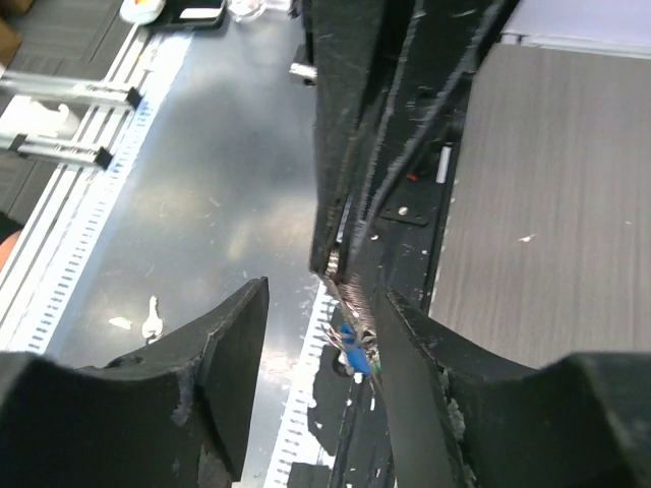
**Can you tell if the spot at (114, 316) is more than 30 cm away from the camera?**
yes

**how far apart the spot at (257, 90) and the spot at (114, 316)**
The spot at (257, 90) and the spot at (114, 316) are 39 cm apart.

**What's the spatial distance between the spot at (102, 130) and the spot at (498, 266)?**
The distance from the spot at (102, 130) to the spot at (498, 266) is 63 cm.

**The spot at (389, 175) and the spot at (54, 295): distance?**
From the spot at (389, 175) to the spot at (54, 295) it is 58 cm.

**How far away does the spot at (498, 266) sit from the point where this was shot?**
By my estimate, the spot at (498, 266) is 49 cm from the camera.

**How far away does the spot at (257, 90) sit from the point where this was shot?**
The z-distance from the camera to the spot at (257, 90) is 63 cm.

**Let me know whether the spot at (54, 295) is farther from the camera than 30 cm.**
yes

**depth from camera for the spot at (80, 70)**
In this image, the depth of the spot at (80, 70) is roughly 177 cm.

